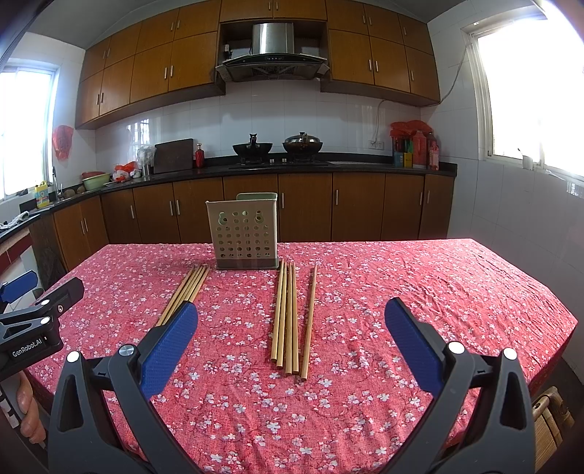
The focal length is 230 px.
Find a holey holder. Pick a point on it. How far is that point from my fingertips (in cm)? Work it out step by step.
Where the fingertips would meet: pixel (293, 299), depth ≈ 12.9 cm
Holey holder: pixel (242, 233), depth ≈ 41.6 cm
Forward = object depth - fingertip depth = 41.6 - 12.9 = 28.7 cm
Right of the fingertips ≈ -9.3 cm
Down from the fingertips ≈ -4.2 cm
Total distance = sqrt(forward^2 + right^2 + down^2) = sqrt(28.7^2 + (-9.3)^2 + (-4.2)^2) = 30.5 cm
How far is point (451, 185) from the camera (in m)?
1.582
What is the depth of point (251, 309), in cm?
32.7
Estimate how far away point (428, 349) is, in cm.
6.4
